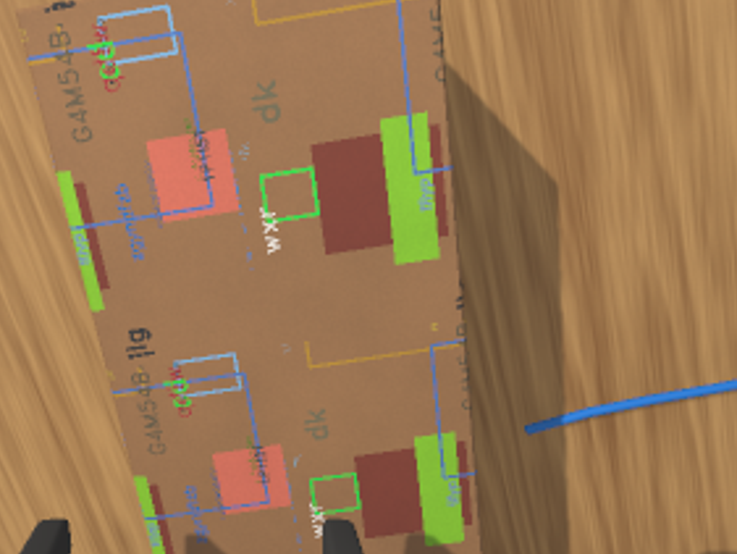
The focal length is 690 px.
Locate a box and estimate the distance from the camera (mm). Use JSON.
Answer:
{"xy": [274, 269], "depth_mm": 147}

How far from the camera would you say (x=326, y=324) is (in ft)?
0.500

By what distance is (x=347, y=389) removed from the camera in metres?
0.158

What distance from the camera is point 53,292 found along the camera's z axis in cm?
21.9

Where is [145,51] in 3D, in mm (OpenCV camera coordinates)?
(-43, -44, 129)

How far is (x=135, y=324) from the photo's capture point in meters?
0.146

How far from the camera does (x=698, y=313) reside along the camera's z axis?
0.255 m

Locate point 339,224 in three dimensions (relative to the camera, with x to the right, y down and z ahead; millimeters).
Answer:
(-6, -11, 146)

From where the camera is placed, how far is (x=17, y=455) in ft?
0.771

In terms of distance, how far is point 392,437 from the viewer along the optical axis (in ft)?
0.536

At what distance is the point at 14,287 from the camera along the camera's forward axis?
21.7cm
